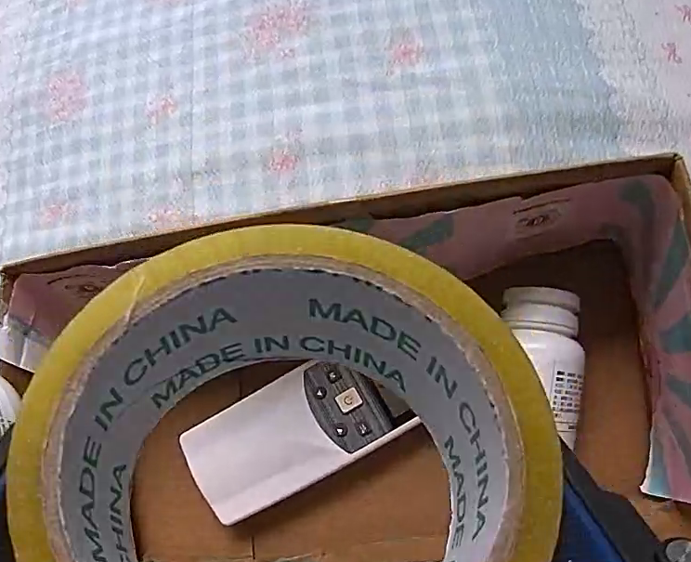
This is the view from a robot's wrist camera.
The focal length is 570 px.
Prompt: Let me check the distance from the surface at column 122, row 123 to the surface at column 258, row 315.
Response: 30.8 cm

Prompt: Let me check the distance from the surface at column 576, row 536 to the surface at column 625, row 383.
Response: 20.7 cm

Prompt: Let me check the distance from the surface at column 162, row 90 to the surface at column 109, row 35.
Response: 8.2 cm

